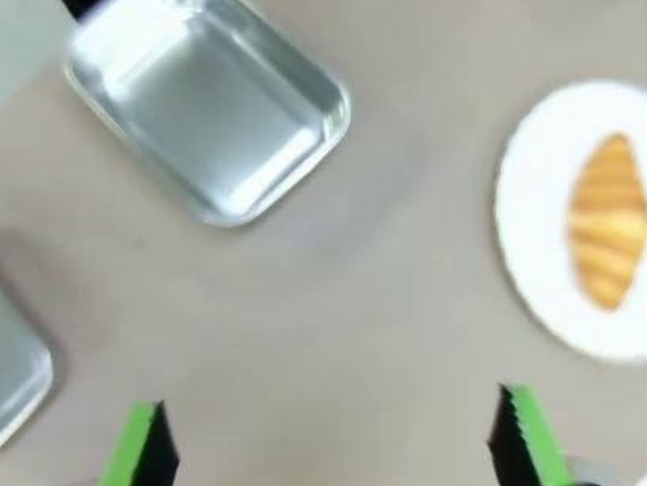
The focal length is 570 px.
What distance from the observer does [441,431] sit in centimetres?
40.0

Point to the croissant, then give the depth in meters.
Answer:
(609, 218), 0.379 meters

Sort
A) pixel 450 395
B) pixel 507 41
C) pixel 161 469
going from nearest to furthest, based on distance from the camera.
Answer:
pixel 161 469
pixel 450 395
pixel 507 41

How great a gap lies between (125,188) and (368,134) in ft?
0.60

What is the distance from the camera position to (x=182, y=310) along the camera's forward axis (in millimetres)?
396

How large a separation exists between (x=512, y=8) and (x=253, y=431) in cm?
39.9

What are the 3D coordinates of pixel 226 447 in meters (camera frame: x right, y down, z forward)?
(-0.068, 0.146, 0.388)

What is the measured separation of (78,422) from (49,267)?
11.7 centimetres

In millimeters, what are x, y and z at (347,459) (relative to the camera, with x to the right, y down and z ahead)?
(19, 156, 393)

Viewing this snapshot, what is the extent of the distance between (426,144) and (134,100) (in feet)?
0.73

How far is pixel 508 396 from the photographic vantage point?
13.3 centimetres

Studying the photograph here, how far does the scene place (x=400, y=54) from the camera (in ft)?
1.41

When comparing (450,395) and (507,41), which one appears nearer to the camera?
(450,395)

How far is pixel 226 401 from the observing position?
1.283ft

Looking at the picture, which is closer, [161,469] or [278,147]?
[161,469]

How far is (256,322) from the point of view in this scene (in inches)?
15.71

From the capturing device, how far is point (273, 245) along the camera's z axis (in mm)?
406

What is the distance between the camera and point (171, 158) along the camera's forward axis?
0.40 m
